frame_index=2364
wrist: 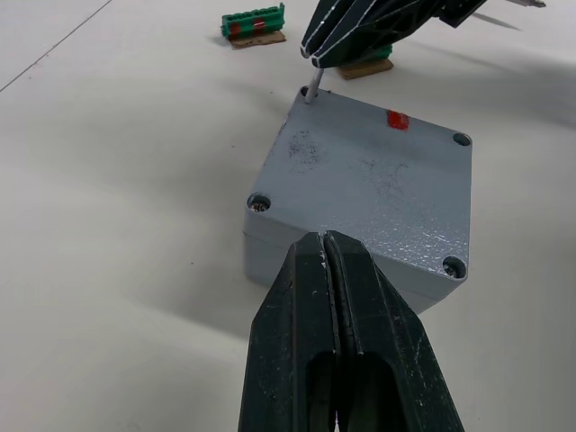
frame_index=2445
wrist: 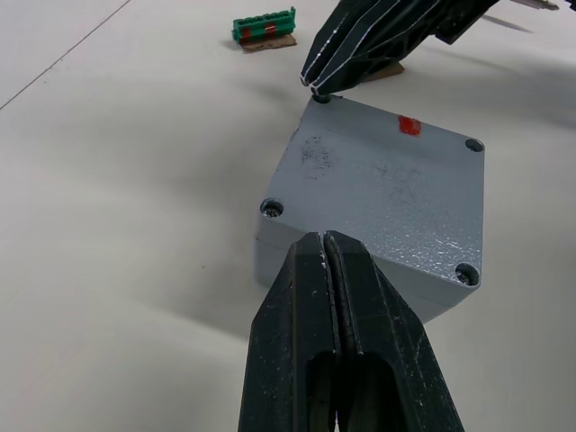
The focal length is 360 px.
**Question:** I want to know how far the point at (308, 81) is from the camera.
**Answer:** 14.2 centimeters.

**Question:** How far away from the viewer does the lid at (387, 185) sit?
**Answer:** 12.1 centimeters.

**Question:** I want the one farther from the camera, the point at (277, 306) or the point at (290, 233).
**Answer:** The point at (290, 233).

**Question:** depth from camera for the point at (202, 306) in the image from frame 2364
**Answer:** 13.5 centimeters.

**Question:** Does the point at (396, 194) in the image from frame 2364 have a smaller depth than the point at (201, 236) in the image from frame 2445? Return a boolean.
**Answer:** True

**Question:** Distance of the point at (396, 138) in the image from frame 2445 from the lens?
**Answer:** 13.4 centimeters.

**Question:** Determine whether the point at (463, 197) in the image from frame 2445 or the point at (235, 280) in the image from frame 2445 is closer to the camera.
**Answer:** The point at (463, 197) in the image from frame 2445.

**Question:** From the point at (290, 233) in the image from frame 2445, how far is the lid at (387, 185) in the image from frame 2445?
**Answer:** 3.8 centimeters.

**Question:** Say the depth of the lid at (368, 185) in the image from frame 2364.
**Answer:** 11.9 centimeters.

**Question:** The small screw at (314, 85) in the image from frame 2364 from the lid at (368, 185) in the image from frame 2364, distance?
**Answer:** 4.6 centimeters.

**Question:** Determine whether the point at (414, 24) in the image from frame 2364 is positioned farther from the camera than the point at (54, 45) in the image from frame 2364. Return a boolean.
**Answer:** False

